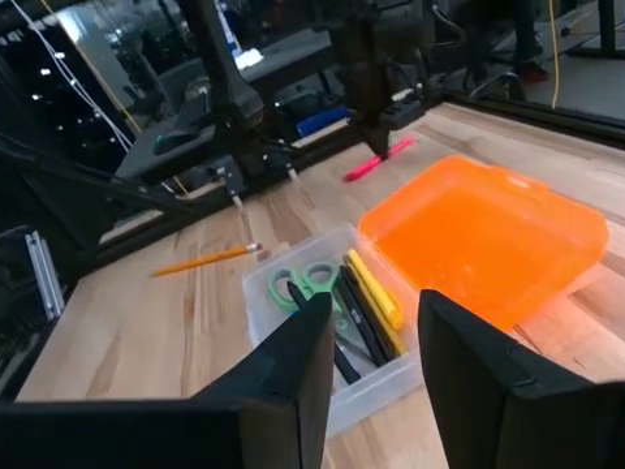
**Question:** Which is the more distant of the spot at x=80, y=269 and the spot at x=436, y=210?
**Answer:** the spot at x=80, y=269

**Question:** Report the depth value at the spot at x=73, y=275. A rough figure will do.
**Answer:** 0.75 metres

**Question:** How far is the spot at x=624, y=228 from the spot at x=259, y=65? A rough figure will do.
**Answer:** 0.97 metres

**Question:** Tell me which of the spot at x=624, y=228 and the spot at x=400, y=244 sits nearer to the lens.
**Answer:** the spot at x=624, y=228

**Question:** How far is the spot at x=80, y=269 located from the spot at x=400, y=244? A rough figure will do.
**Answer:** 0.59 metres

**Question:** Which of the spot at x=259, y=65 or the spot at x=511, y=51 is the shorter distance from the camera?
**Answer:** the spot at x=259, y=65

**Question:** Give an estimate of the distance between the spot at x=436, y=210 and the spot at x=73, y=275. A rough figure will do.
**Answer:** 0.63 metres

